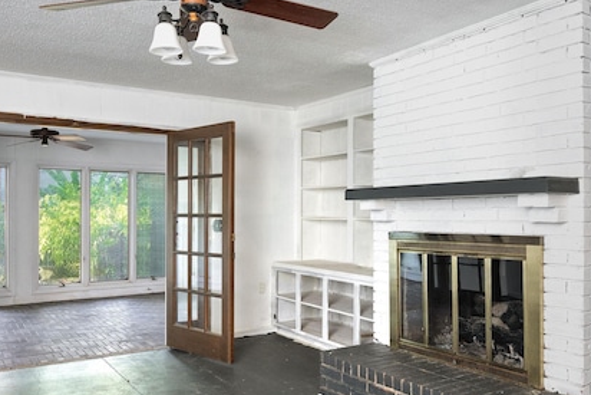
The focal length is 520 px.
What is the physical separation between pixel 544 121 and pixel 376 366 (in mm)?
1783

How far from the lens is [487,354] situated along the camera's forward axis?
3304mm

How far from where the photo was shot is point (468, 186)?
3217mm

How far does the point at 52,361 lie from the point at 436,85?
3925 millimetres

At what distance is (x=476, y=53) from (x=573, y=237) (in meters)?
1.31

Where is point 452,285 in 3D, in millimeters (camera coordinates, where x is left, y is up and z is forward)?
(-1038, -591, 3554)

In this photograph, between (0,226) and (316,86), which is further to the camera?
(0,226)

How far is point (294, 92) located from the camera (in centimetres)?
525

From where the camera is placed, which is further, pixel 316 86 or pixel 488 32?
pixel 316 86

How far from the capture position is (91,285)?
26.6 feet

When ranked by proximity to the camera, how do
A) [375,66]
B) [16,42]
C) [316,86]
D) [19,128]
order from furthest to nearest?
[19,128] → [316,86] → [375,66] → [16,42]

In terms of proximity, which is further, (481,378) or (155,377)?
(155,377)

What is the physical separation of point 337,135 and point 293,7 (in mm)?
3523

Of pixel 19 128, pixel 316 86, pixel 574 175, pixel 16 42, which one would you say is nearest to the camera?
pixel 574 175

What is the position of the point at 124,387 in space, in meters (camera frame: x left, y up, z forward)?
(1.31, -1.45, 3.79)

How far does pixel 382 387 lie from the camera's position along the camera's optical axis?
3.26 metres

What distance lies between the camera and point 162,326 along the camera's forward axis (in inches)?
236

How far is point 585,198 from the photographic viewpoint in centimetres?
298

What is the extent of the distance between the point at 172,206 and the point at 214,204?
545 mm

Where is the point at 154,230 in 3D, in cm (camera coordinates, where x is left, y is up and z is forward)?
(250, -58, 895)

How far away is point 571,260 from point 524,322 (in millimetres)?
444

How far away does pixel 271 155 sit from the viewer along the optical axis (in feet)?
19.1

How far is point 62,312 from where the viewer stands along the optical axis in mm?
6792
